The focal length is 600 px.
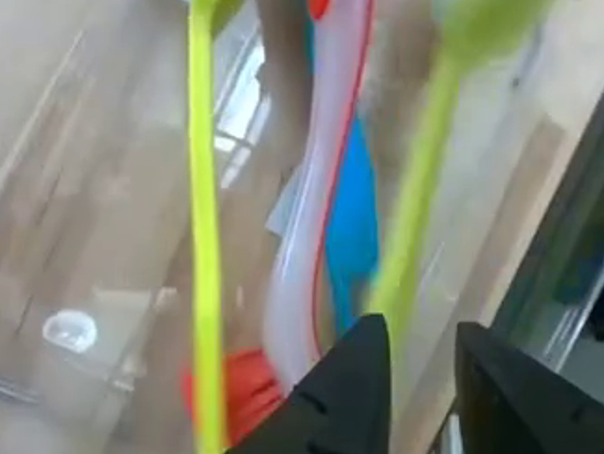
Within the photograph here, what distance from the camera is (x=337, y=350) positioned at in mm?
88

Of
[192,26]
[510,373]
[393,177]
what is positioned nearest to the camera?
[510,373]

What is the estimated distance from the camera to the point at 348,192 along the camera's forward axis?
203 mm

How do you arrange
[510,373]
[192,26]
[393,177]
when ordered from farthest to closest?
[393,177]
[192,26]
[510,373]

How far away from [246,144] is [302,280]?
0.051m

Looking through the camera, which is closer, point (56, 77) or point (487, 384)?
point (487, 384)

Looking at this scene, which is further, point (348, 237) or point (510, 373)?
point (348, 237)

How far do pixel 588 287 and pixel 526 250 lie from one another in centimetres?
3.6

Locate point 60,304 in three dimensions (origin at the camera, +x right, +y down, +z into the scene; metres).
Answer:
(-0.076, 0.025, 0.201)

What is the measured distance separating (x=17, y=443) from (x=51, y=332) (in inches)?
1.49

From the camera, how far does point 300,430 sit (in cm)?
6.6

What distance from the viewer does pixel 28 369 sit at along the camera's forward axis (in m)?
0.201

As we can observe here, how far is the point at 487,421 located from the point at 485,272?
0.536 feet

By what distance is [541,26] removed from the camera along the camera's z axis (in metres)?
0.228

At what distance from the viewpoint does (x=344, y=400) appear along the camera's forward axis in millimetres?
73

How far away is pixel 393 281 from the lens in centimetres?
21.9

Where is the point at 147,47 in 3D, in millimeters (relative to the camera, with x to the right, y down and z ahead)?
(-48, -57, 198)

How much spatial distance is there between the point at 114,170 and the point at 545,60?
16.6 centimetres

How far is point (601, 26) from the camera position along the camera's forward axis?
235 millimetres

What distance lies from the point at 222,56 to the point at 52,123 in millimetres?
56

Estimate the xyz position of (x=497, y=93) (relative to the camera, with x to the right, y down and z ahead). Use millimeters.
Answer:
(76, -52, 227)

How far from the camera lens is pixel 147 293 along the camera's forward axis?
0.207m

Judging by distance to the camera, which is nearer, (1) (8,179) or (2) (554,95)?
(1) (8,179)
